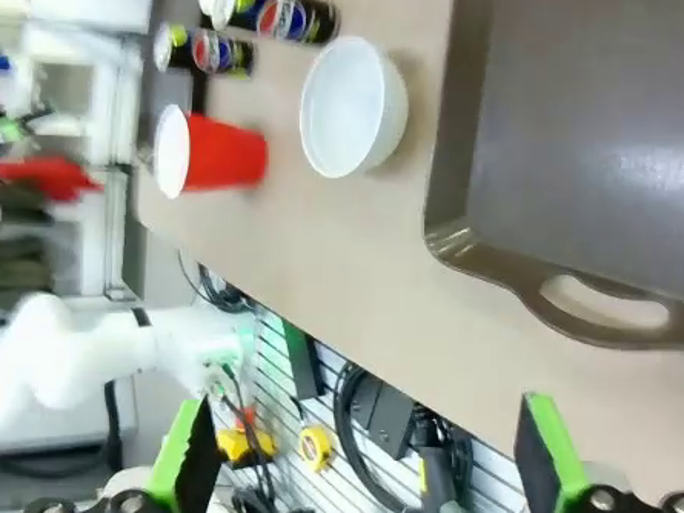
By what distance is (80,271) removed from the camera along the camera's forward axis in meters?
3.542

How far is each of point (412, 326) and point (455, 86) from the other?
193 mm

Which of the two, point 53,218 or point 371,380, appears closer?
point 371,380

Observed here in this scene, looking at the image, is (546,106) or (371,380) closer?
(546,106)

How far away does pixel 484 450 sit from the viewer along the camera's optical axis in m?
0.568

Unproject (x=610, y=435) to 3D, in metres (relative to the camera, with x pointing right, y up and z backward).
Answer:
(0.167, -0.112, -0.308)

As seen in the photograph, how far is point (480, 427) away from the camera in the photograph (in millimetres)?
393

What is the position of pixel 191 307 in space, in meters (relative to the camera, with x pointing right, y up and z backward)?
(-0.278, -0.095, -1.003)

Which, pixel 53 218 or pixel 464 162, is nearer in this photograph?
pixel 464 162

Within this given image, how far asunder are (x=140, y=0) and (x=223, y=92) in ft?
10.643

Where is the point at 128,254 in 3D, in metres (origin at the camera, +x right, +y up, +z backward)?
(-1.462, 0.014, -3.633)

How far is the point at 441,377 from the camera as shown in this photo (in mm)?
425

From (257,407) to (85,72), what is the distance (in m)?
3.192

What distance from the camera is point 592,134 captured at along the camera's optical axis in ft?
1.018

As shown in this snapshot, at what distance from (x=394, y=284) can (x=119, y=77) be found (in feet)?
11.754

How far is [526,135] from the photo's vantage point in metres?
0.350

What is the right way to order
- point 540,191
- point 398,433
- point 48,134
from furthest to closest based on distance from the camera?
point 48,134 > point 398,433 > point 540,191

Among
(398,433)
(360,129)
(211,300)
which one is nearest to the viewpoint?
(360,129)

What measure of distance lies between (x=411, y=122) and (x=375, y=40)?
9.2 centimetres

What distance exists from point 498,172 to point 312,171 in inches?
9.15

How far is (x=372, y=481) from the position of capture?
0.723 metres

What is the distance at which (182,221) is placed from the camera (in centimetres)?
87.0

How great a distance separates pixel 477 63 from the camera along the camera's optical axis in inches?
14.67
